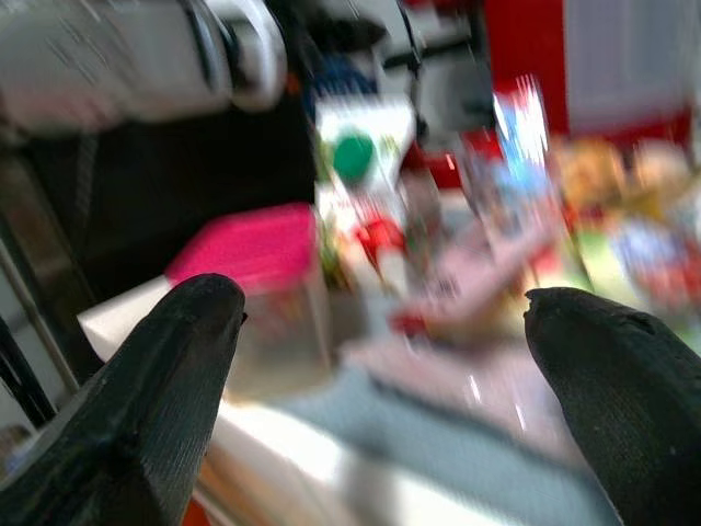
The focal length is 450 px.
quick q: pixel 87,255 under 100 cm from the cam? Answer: yes
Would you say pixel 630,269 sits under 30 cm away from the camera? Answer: yes
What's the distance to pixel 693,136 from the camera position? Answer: approximately 39.4 cm
